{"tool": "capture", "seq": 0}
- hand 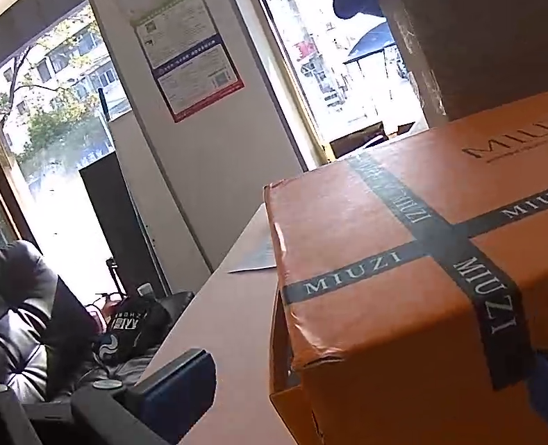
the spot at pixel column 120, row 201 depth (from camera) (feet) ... 8
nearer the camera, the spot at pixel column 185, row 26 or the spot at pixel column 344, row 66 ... spot at pixel column 185, row 26
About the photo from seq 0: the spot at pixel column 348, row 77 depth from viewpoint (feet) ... 12
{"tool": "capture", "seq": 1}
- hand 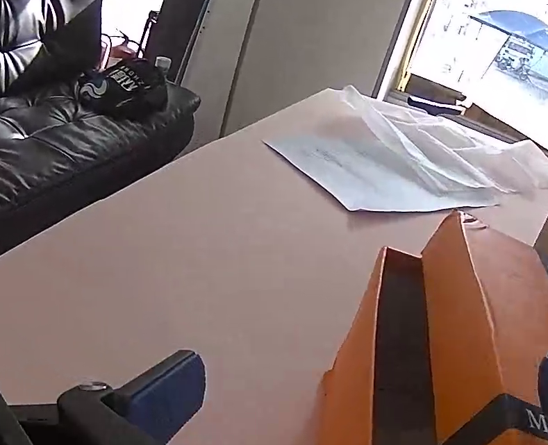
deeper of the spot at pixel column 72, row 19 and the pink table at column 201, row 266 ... spot at pixel column 72, row 19
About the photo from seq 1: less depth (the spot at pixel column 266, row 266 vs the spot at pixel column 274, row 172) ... spot at pixel column 266, row 266
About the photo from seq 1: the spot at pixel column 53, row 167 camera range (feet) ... 4
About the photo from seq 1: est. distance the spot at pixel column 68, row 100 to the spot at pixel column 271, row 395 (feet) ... 5
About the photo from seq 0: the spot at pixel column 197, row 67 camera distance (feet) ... 6
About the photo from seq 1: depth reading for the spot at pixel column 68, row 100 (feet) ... 5
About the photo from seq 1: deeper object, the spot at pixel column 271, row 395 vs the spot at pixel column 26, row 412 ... spot at pixel column 271, row 395
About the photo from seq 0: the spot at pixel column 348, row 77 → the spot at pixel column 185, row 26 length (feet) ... 7
